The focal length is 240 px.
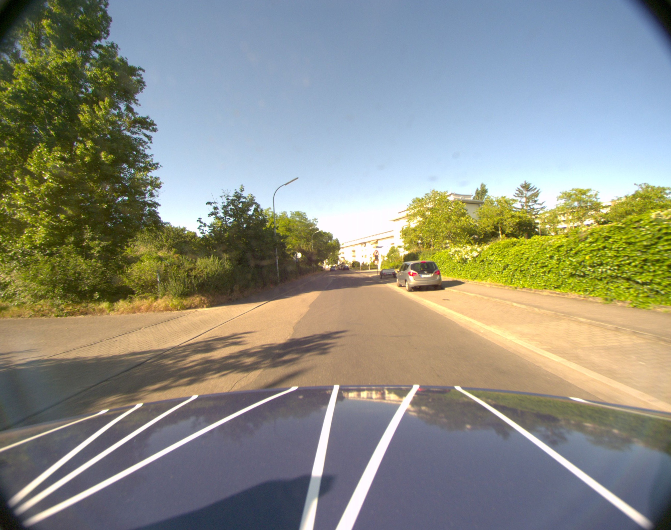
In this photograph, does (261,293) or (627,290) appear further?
(261,293)

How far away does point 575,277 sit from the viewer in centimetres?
728

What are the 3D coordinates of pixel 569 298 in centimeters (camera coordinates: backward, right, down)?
(-726, 718, 96)

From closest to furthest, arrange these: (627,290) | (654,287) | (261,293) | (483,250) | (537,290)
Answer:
(654,287), (627,290), (537,290), (483,250), (261,293)

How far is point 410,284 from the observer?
11979 millimetres

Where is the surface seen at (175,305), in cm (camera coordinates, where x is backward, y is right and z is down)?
(-947, -647, 151)

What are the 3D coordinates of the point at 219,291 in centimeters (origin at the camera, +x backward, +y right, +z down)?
(-1111, -553, 113)

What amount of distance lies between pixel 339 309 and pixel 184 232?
205ft

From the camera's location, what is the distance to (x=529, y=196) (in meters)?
61.3

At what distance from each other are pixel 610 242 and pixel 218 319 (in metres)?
11.8

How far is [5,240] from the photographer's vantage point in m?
10.1

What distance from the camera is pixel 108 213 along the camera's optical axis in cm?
1154

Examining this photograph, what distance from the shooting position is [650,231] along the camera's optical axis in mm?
5178

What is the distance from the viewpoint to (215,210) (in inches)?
518

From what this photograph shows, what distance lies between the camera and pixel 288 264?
25345 millimetres

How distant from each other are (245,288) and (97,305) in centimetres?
604

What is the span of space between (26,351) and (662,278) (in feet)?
47.4

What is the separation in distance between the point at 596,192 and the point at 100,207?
2582 inches

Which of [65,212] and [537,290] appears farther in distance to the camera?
[65,212]

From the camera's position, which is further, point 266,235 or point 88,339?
point 266,235

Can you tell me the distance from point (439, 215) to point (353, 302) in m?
34.3

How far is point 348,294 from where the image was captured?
12.4m

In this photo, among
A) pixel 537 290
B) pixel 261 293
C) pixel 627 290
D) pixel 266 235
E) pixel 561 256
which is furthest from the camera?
pixel 266 235
